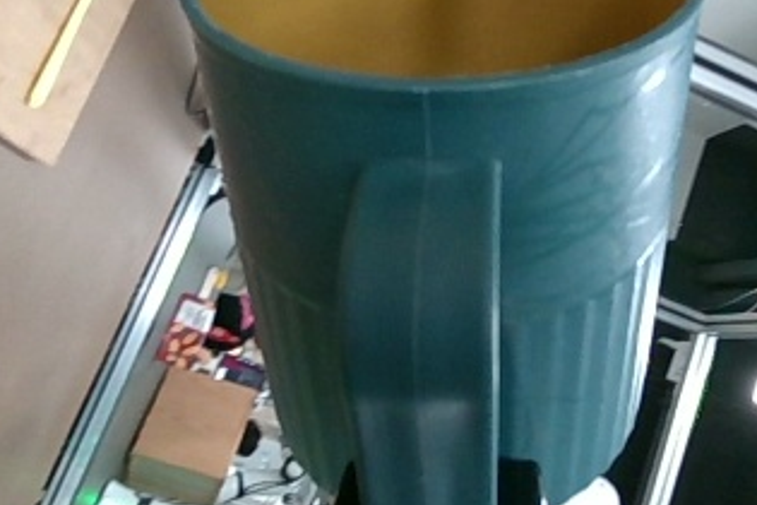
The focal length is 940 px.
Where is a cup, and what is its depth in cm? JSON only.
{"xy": [448, 94], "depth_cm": 11.2}
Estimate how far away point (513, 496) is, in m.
0.145
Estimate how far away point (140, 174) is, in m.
1.418
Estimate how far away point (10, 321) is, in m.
1.025
